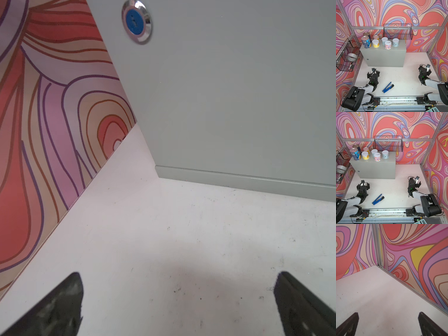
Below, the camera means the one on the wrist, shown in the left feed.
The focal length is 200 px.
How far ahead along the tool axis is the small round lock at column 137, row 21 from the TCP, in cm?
12.4 centimeters
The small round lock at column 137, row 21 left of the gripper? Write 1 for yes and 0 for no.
1
